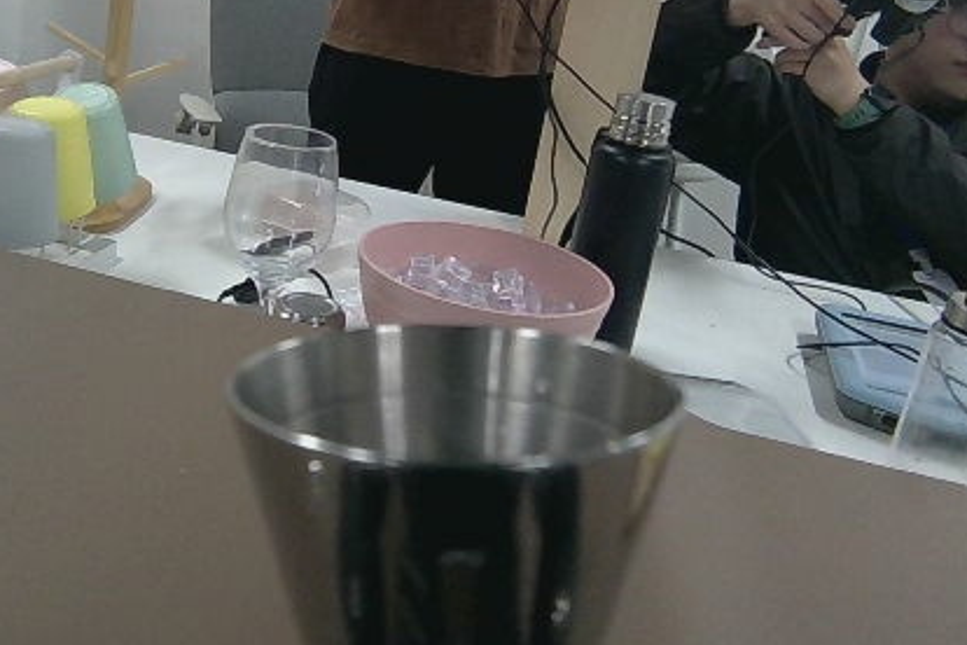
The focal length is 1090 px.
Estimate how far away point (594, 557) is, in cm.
20.4
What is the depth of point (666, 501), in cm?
51.9
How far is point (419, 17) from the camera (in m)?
1.549
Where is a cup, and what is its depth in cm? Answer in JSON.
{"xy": [454, 480], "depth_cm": 18.0}
